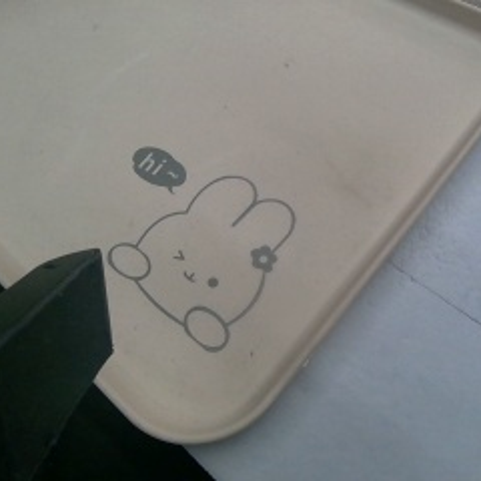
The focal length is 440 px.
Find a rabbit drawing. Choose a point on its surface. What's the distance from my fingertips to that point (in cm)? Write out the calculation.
Where the fingertips would meet: at (306, 265), depth ≈ 11.2 cm
Rabbit drawing: at (193, 263), depth ≈ 19.0 cm
Forward = object depth − fingertip depth = 19.0 − 11.2 = 7.8 cm
Right of the fingertips ≈ -4.3 cm
Down from the fingertips ≈ 0.4 cm
Straight-line distance = √(forward² + right² + down²) = √(7.8² + (-4.3)² + 0.4²) = 8.9 cm
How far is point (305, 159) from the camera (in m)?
0.21
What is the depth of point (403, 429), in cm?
15.7
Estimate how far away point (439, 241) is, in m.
0.19
